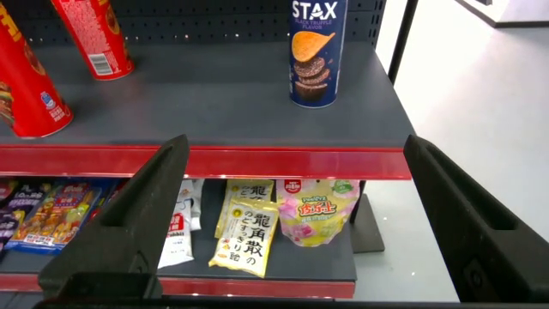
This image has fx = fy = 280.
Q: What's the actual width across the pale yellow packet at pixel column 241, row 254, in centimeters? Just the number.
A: 12.3
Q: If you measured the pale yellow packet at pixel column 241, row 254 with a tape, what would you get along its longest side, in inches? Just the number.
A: 7.5
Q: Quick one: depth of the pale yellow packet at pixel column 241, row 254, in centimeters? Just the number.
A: 66.9
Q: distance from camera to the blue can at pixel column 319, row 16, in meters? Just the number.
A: 0.301
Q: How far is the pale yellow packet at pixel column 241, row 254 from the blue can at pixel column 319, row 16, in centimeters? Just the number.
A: 54.8
